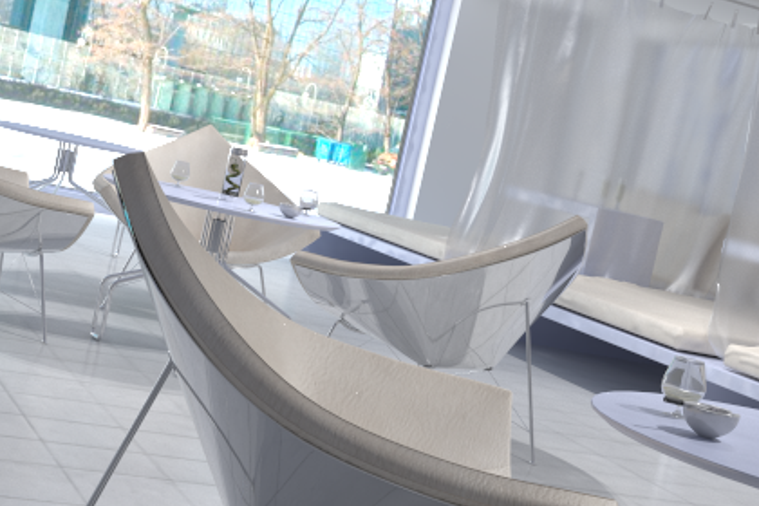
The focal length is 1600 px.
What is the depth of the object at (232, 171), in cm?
549.6
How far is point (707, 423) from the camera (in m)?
2.29
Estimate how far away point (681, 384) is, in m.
2.43
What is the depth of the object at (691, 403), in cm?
230.4
